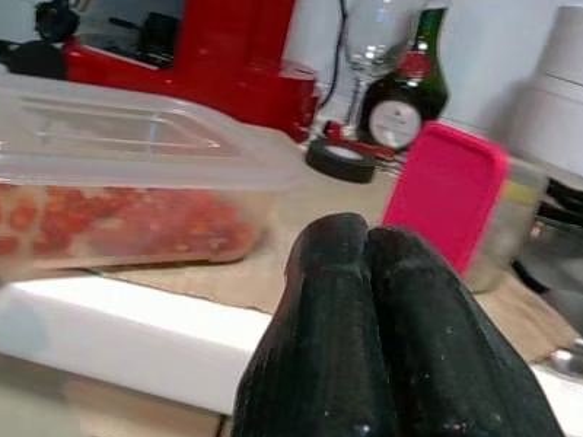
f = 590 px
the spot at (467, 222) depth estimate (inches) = 12.6
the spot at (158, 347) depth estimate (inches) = 10.1
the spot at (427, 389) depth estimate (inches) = 2.4
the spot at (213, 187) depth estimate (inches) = 10.6
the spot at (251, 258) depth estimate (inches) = 12.8
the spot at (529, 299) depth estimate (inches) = 13.6
